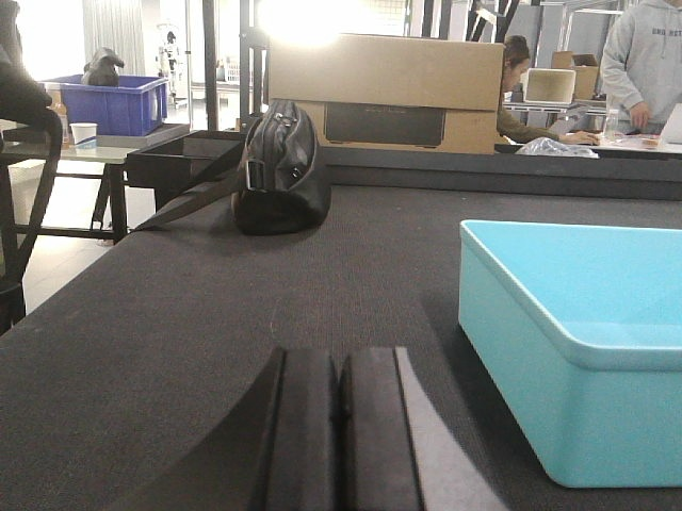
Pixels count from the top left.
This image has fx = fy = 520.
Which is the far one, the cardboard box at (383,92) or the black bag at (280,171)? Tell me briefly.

The cardboard box is the farther one.

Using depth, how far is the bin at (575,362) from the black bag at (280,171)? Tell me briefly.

About 20.3 inches, straight-line.

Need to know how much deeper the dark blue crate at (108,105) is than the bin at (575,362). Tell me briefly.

It's 54.3 inches farther away.

